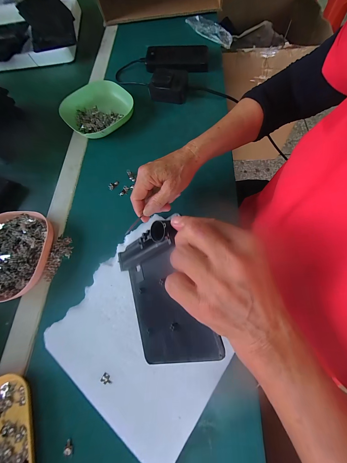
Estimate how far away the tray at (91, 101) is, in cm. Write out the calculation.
Edges: (70, 127), (126, 90)
Physical size ~ 14.9 cm
Size in the image = sqrt((126 - 70)**2 + (127 - 90)**2) = 67 px
Focal length ~ 200 px
Distance = focal length * physical size / size in the image = 200 * 14.9 / 67 = 44.5 cm
